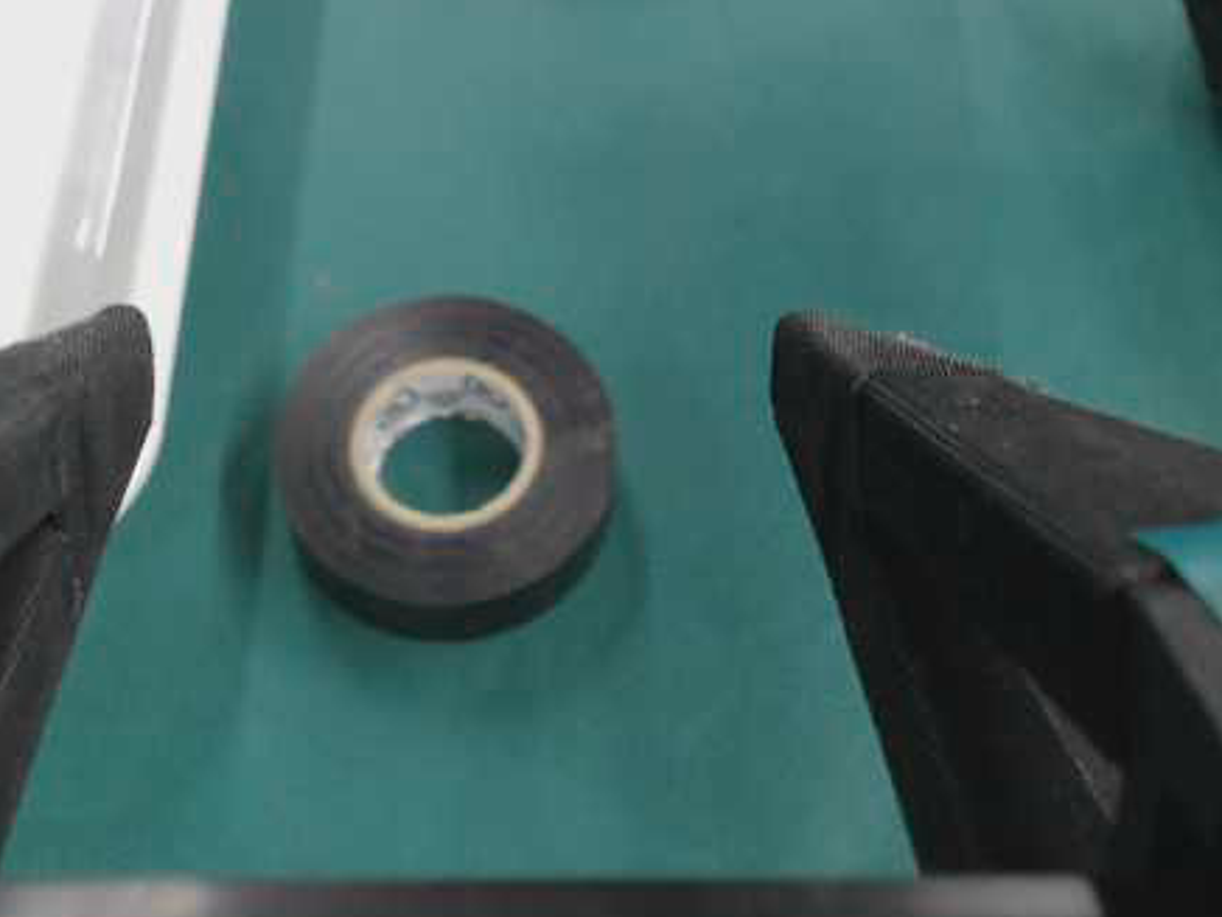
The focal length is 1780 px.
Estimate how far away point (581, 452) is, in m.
0.343
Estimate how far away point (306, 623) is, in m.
0.347
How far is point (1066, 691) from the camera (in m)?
0.107
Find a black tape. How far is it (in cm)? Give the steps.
Location: (430, 579)
Edge pixels: (276, 468), (612, 468)
Apparent span = 612 - 276 = 336 px
True span ≈ 6.5 cm
Depth = focal length · true span / apparent span = 1780 · 6.5 / 336 = 34.4 cm
